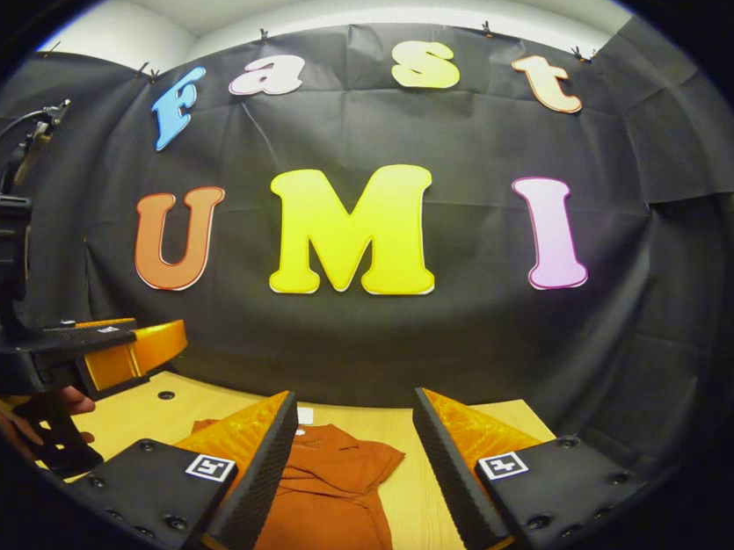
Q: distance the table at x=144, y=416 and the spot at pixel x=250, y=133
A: 86.8 centimetres
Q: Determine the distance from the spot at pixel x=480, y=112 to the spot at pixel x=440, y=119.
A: Just about 12.5 centimetres.
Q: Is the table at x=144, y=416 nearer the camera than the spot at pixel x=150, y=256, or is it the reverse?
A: The nearer one is the table at x=144, y=416.
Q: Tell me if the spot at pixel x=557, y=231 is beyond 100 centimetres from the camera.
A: no
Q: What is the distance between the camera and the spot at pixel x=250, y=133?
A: Close to 61.4 centimetres.
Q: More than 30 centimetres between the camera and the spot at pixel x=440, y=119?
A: yes
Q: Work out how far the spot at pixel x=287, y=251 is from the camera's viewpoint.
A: Approximately 59.4 centimetres.
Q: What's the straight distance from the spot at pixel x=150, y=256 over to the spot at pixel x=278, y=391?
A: Roughly 54.0 centimetres.
